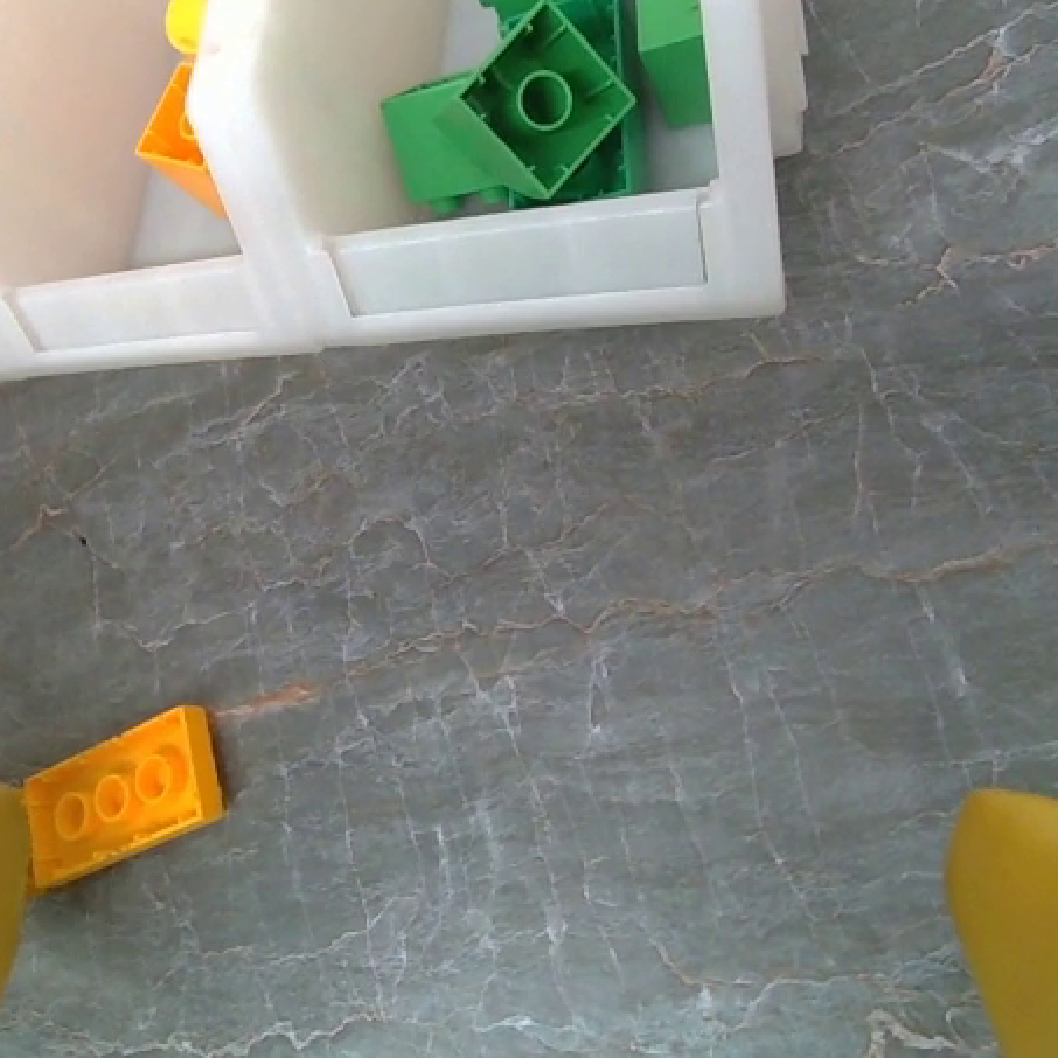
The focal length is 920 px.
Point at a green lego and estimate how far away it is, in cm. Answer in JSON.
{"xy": [543, 101], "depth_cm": 21.4}
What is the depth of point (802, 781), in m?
0.193
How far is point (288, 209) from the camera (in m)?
0.222
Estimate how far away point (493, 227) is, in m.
0.207
